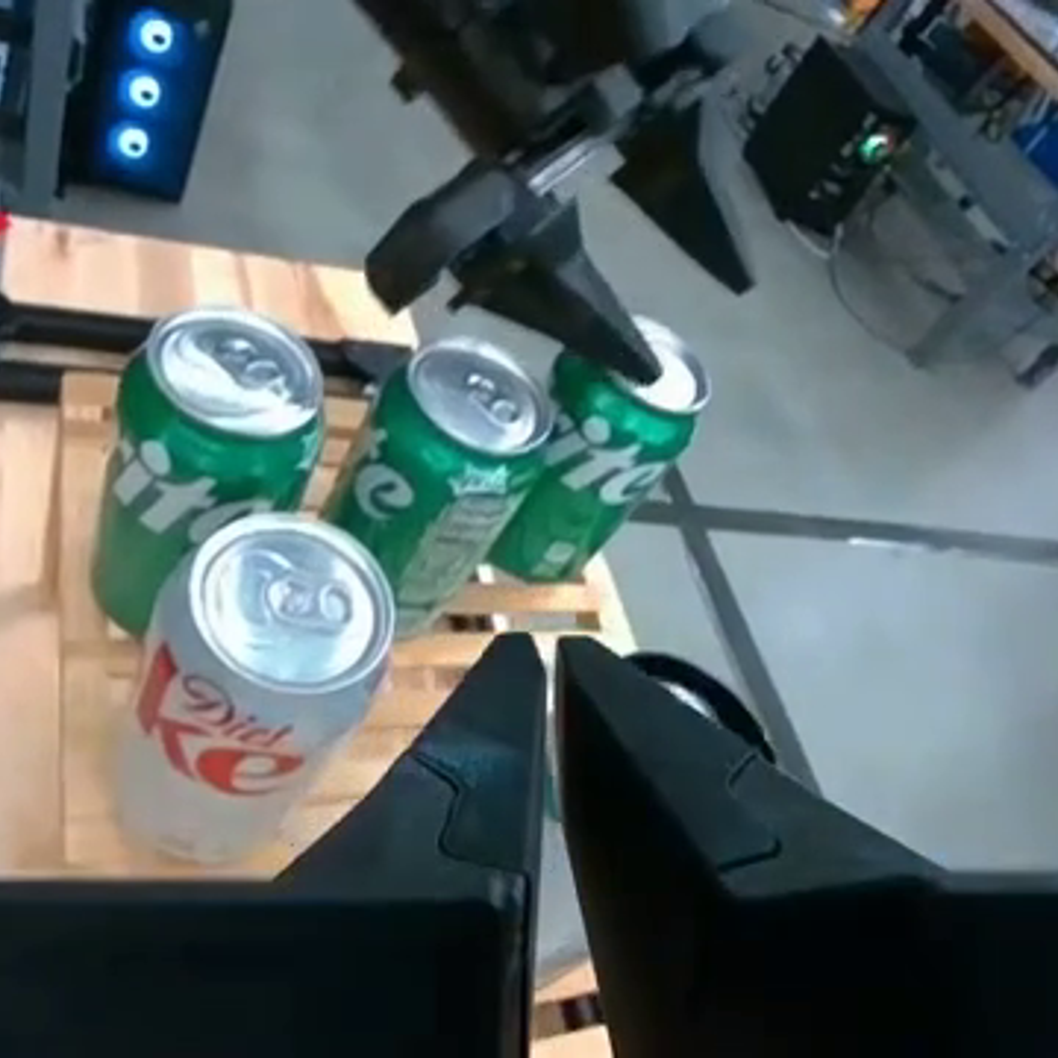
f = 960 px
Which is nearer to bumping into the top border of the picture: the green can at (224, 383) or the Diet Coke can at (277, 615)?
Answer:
the green can
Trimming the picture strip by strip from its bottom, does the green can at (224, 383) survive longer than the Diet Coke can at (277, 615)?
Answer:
yes
